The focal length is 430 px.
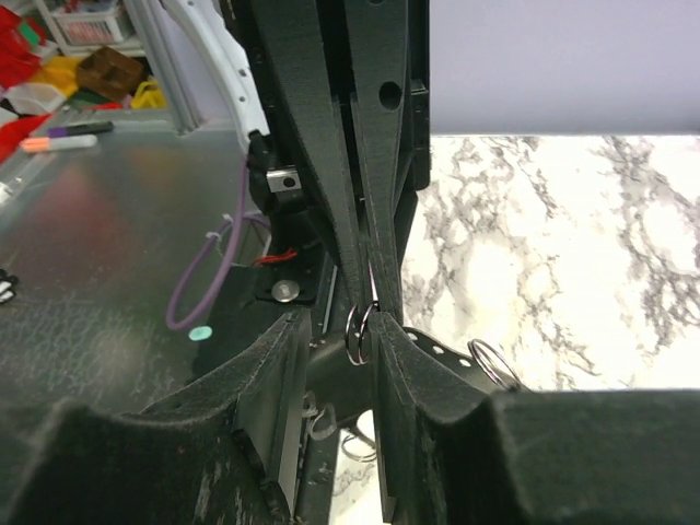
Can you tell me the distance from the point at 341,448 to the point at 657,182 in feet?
1.705

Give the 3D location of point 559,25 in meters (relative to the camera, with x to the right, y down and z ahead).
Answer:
(0.282, -0.328, 0.579)

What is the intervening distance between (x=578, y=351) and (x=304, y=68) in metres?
0.374

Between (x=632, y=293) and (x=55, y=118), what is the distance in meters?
0.963

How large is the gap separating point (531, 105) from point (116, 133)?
70.0 centimetres

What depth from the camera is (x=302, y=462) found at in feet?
1.154

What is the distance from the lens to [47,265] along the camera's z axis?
0.537 metres

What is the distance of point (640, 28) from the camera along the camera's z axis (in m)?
0.573

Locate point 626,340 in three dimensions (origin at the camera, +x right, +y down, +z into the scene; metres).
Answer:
(0.259, 0.071, 0.403)

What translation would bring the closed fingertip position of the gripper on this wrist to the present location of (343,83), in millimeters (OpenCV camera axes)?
(2, -85, 4)

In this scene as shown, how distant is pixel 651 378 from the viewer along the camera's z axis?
0.377 meters

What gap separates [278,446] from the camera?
0.094 m

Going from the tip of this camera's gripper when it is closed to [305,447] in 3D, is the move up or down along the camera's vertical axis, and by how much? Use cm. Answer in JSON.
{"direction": "down", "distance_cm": 13.4}

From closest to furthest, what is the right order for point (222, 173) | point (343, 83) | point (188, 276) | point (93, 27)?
point (343, 83)
point (188, 276)
point (222, 173)
point (93, 27)

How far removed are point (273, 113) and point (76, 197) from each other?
0.592 meters

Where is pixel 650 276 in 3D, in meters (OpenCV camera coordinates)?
(0.316, 0.011, 0.451)

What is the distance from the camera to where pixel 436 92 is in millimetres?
667

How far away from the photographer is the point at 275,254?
506 mm

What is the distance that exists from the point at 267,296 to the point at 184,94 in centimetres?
43.0

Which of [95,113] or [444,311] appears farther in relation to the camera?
[95,113]

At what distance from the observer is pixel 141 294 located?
0.492 metres

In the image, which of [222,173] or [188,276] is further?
[222,173]

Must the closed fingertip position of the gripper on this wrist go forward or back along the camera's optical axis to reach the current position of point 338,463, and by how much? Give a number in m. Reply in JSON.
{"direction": "forward", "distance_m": 0.203}

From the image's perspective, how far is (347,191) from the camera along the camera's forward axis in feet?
0.495

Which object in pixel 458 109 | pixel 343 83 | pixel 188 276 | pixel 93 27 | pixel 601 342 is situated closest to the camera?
pixel 343 83

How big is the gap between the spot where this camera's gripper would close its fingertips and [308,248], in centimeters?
35.9

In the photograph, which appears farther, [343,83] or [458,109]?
[458,109]
